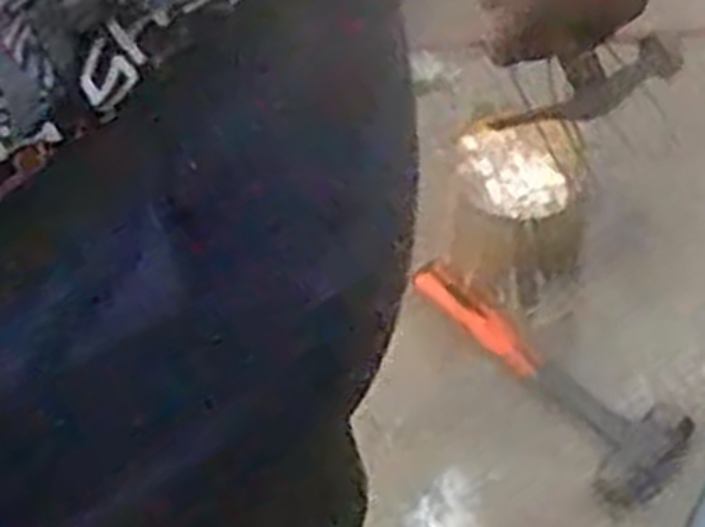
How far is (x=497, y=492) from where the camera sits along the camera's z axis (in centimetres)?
139.5

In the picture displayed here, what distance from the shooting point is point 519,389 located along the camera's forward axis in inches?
56.72

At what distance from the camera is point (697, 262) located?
1555mm

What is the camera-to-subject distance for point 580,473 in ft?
4.575

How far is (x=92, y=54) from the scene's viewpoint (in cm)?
31.3

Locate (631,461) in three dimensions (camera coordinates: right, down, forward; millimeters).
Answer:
(295, 210, 1390)

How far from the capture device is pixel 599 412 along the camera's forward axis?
142.6 centimetres

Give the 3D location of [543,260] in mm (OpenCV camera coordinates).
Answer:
(221, -3, 1512)

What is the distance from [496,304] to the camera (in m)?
1.477

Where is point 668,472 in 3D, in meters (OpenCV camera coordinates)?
(0.332, 0.220, 1.377)

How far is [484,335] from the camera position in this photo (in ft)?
4.812

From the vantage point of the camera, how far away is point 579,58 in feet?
2.344
